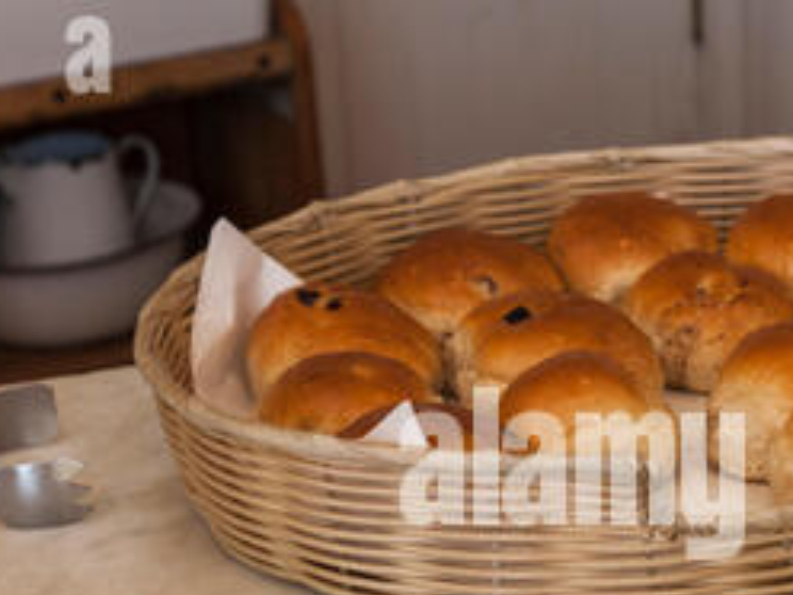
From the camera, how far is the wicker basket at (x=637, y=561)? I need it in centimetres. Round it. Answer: Approximately 114 centimetres.
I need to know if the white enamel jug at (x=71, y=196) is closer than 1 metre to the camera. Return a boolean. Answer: False
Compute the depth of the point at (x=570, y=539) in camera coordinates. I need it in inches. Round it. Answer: Estimated at 45 inches.
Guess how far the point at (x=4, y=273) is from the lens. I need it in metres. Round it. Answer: Depth: 2.07 metres.
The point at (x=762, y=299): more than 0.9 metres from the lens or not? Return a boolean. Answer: True
